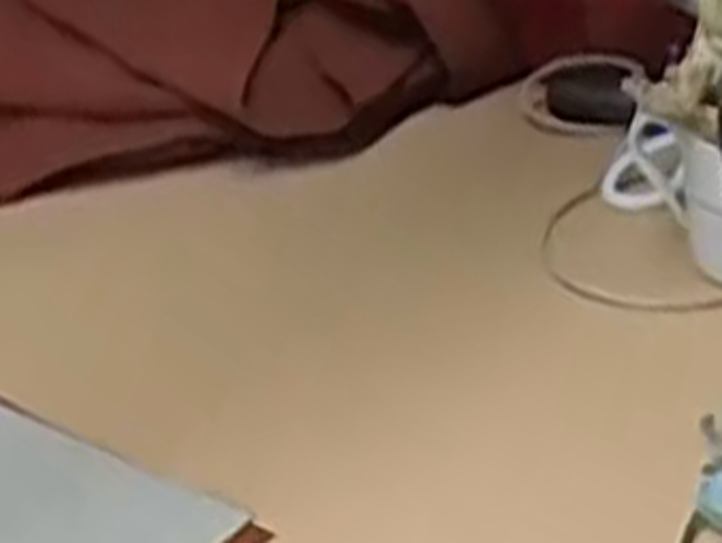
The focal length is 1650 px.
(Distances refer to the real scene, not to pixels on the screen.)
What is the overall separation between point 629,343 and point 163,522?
0.694ft

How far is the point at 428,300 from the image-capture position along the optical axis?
0.707m

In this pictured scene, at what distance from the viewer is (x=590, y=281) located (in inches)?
26.77

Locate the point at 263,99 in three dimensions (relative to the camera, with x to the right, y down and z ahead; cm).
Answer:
(-4.8, -8.5, 82.7)

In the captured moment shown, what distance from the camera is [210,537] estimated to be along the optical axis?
54.7 cm

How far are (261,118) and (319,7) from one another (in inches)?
2.50

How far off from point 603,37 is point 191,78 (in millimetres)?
208

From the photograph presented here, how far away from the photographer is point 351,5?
82.4cm

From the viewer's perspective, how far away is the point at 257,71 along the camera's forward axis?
2.725ft

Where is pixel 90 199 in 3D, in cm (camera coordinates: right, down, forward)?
(-12.5, -3.3, 76.9)

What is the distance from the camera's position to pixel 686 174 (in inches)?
26.24

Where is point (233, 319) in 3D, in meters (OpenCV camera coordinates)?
(-0.056, 0.021, 0.734)

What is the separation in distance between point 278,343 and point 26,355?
4.55 inches

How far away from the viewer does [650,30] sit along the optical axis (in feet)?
2.511

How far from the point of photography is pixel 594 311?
67.1cm

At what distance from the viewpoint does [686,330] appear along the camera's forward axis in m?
0.648
